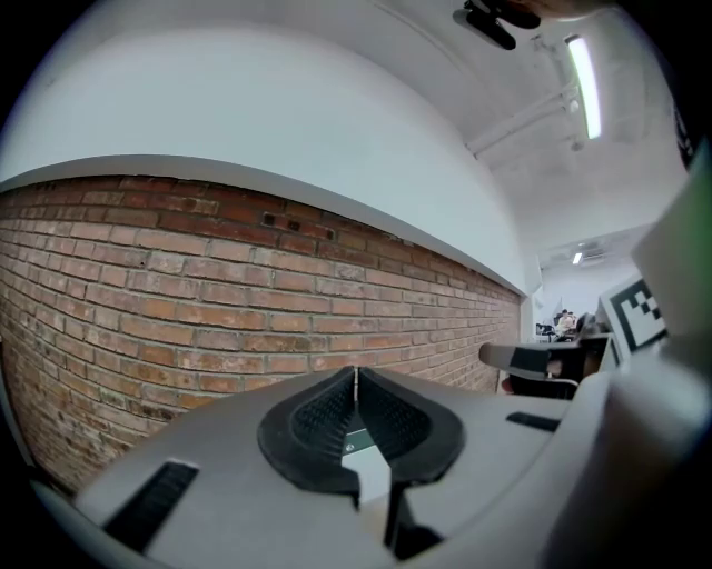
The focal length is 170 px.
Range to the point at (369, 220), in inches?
21 in, roughly.

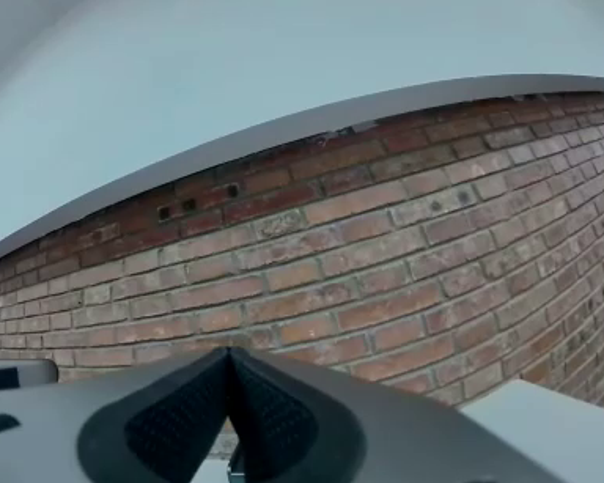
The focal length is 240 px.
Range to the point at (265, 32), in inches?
20 in, roughly.

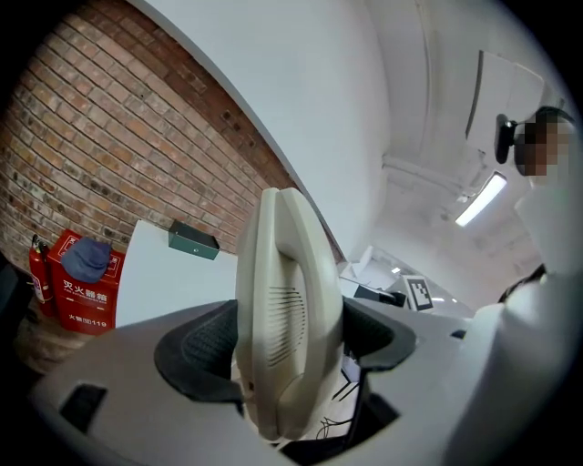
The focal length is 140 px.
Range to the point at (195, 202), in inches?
24 in, roughly.

